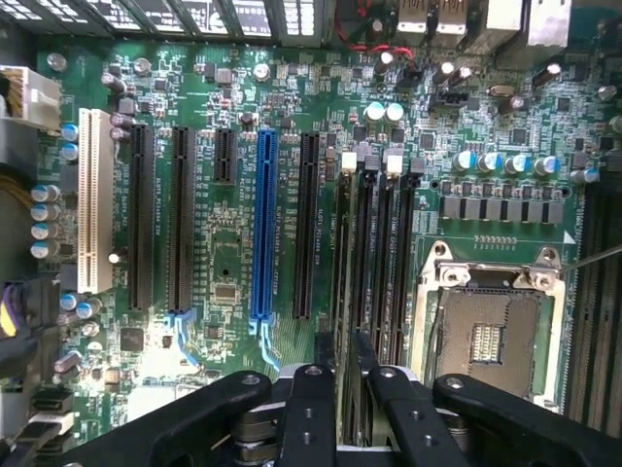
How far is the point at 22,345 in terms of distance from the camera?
13.9 centimetres

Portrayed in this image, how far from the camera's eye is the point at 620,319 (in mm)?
194

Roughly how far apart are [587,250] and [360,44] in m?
0.151

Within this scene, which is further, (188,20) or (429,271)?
(429,271)

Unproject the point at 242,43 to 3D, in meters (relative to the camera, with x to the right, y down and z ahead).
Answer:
(-0.033, -0.095, 0.185)

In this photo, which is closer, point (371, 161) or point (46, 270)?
point (371, 161)

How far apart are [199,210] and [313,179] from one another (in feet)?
0.192

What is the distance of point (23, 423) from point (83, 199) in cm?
11.9

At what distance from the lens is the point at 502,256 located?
19.2 centimetres

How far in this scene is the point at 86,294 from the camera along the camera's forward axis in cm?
19.1

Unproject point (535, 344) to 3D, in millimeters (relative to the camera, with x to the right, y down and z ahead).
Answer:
(117, 55, 196)

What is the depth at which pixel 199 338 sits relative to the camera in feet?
0.638

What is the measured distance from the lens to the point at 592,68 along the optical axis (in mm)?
186

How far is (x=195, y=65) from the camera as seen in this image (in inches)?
7.23

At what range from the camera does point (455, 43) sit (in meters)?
0.178

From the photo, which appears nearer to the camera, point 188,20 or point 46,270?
point 188,20

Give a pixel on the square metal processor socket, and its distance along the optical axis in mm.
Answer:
[487, 335], 194 mm

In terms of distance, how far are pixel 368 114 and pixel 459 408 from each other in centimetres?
13.2
